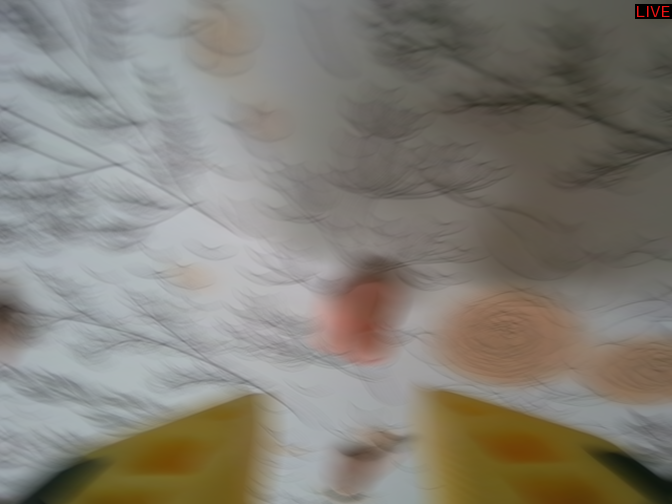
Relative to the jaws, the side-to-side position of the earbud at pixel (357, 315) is 4 millimetres to the right.
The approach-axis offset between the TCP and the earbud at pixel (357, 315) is 21 millimetres.
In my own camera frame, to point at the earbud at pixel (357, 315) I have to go up.
